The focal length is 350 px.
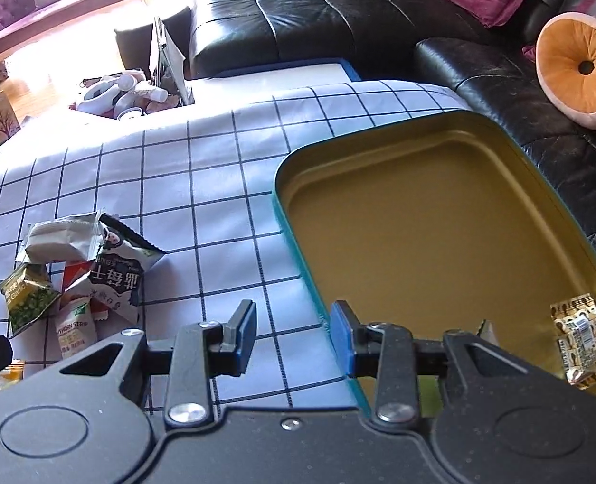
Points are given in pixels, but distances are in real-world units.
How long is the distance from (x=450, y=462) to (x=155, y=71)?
2.637ft

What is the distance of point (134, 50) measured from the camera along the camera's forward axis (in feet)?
4.420

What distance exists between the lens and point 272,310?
0.220 metres

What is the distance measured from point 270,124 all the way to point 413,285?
18.3 cm

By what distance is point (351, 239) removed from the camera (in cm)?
24.7

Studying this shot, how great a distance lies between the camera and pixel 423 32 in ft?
3.344

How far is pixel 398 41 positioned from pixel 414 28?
0.099 metres

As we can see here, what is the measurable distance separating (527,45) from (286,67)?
1.000 meters

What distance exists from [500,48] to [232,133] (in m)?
1.235

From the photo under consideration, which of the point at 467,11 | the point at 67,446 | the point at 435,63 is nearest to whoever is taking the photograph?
the point at 67,446

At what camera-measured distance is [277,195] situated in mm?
225

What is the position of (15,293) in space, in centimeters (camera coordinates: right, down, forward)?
(-19.6, 3.9, 18.7)

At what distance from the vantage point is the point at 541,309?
0.214m

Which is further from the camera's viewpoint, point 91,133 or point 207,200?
point 91,133

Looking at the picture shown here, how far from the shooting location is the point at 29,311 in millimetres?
189

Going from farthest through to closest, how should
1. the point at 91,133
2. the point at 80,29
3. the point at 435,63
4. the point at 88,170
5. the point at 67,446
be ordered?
the point at 80,29, the point at 435,63, the point at 91,133, the point at 88,170, the point at 67,446

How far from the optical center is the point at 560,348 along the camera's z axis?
0.647 ft

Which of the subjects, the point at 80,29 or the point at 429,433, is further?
the point at 80,29

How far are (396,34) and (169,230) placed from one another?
1.102 metres

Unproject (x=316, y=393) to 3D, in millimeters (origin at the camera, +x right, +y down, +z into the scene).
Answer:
(11, 88, 193)

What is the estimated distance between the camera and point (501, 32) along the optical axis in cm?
109.4

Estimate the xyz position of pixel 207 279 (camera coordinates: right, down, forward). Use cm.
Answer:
(-6.0, 2.5, 23.1)

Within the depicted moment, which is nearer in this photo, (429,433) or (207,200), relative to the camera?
(429,433)
